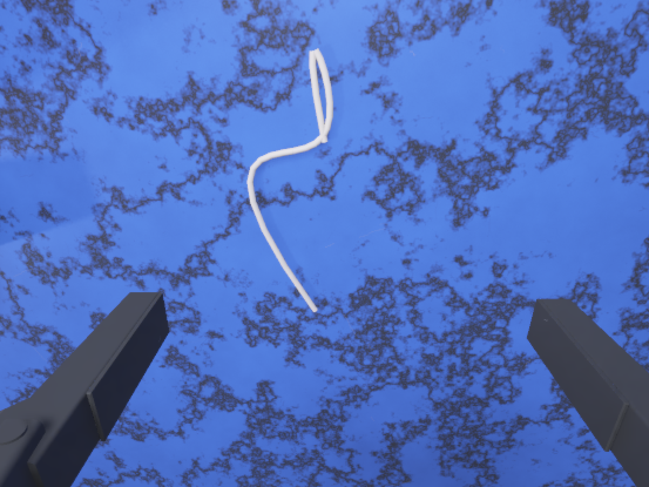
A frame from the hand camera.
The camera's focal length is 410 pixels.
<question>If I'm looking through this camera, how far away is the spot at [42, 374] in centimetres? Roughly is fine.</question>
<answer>about 43 centimeters</answer>
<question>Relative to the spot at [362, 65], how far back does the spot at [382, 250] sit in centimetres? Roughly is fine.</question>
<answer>about 6 centimeters</answer>
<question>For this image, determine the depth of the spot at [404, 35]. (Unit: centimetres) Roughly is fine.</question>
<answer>about 27 centimeters</answer>
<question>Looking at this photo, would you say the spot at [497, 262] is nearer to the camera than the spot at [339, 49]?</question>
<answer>no</answer>
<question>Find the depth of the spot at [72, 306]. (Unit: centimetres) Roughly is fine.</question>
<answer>about 39 centimeters</answer>
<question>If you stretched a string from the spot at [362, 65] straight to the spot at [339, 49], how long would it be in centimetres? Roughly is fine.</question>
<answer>about 2 centimeters</answer>
